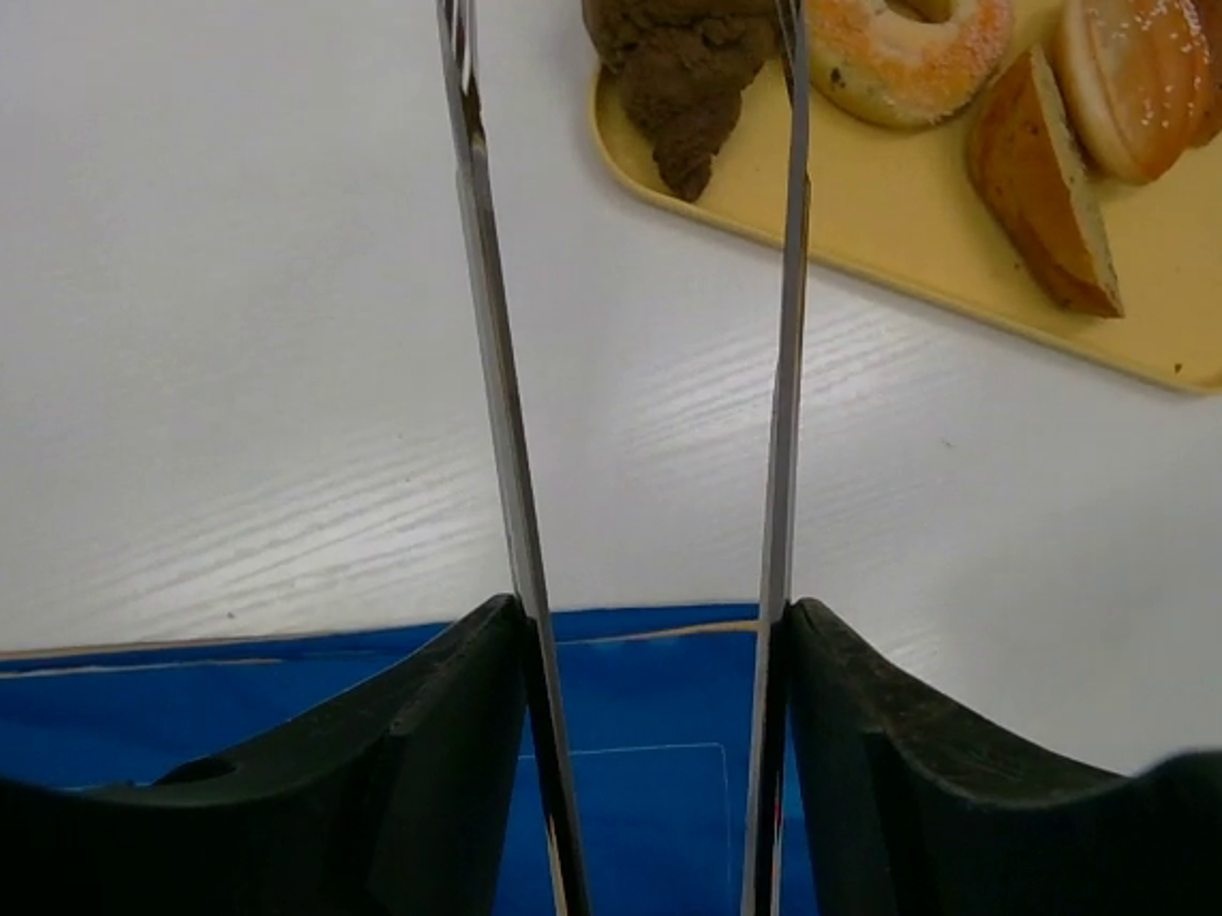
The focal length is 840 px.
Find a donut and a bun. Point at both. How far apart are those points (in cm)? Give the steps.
Donut: pixel (902, 71), depth ≈ 30.5 cm
Bun: pixel (1024, 163), depth ≈ 30.8 cm
Difference across the image ≈ 5.6 cm
Depth difference = 30.8 − 30.5 = 0.3 cm
Total distance = √(difference across the image² + depth difference²) = √(5.6² + 0.3²) = 5.6 cm
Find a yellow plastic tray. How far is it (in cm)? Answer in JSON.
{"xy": [1205, 238], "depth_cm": 36.2}
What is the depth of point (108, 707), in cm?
28.1
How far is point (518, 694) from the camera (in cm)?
10.6
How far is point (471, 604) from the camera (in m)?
0.310
